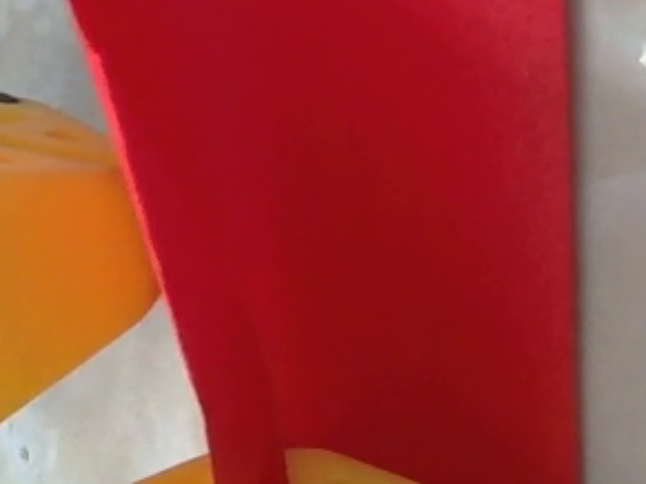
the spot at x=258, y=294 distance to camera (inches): 4.1
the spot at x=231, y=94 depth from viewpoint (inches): 4.4
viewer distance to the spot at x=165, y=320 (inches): 5.5
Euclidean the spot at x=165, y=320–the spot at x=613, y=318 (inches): 3.1
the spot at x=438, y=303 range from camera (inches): 3.6
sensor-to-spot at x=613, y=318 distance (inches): 3.1
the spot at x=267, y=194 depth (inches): 4.2
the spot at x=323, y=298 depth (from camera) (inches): 4.0
